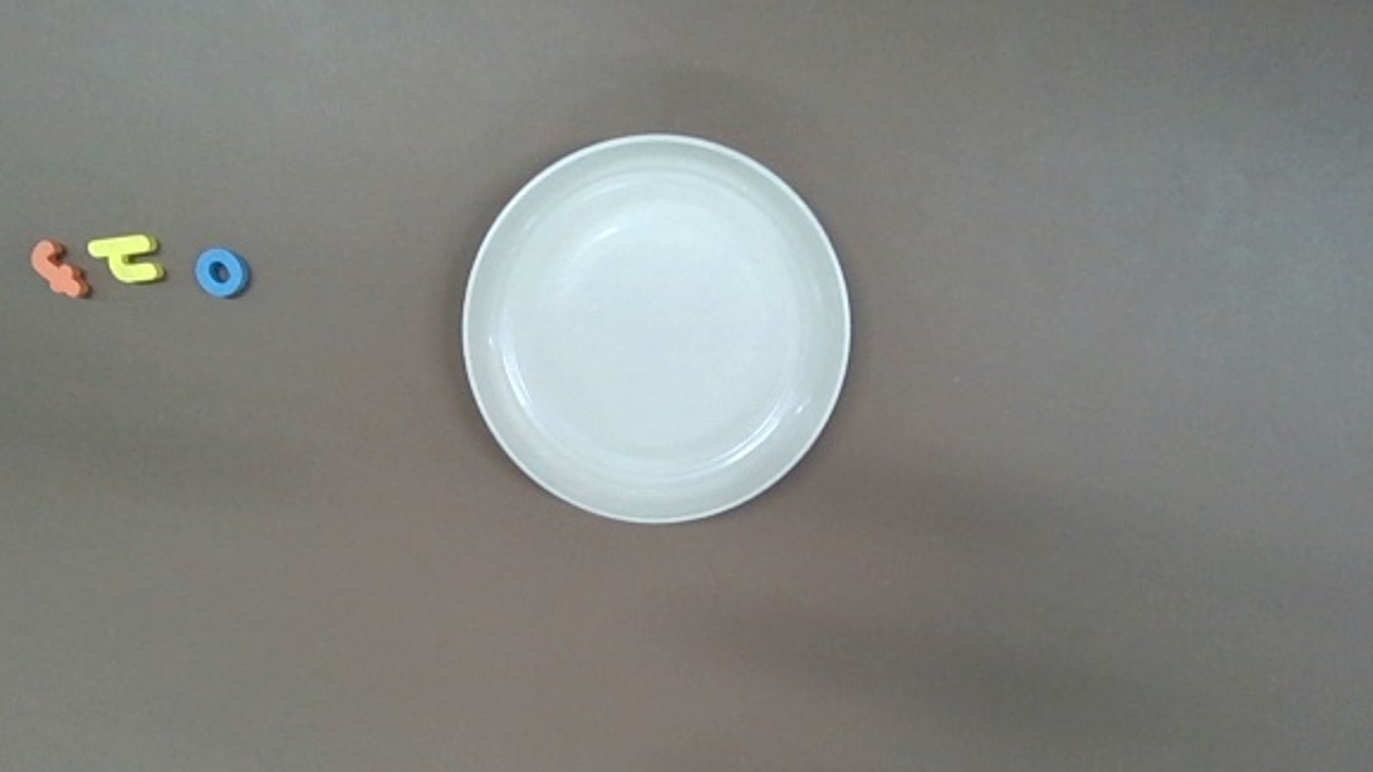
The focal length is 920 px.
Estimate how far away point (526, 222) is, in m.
0.47
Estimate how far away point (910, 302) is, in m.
0.49
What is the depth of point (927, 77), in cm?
45.5
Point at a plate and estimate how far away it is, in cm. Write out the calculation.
Pixel: (659, 321)
Opposite edges: (464, 328), (849, 328)
Size in pixels = 849 - 464 = 385 px
Physical size ≈ 19.8 cm
Depth = focal length * physical size / size in pixels = 920 * 19.8 / 385 = 47.3 cm
